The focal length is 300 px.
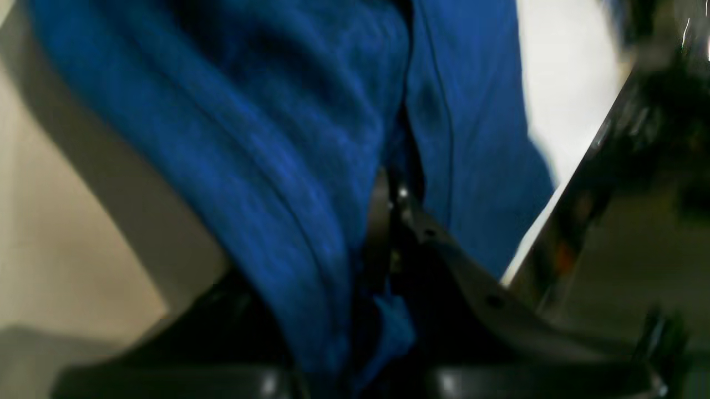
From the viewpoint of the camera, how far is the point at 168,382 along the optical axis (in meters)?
0.036

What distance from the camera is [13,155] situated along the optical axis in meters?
0.073
